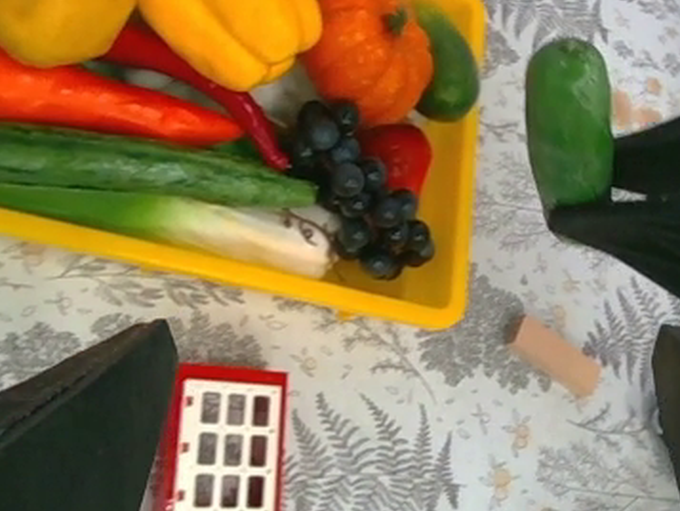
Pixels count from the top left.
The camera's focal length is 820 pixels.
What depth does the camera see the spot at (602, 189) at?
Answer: 11.7 inches.
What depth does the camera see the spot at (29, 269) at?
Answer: 18.7 inches.
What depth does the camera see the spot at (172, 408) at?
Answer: 18.0 inches.
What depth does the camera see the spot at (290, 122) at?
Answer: 18.2 inches.
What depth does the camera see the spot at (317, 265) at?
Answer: 19.1 inches.
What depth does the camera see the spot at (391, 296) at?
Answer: 20.6 inches.
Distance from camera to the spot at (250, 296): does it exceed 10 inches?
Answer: Yes.
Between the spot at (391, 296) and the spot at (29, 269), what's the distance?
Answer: 8.3 inches.
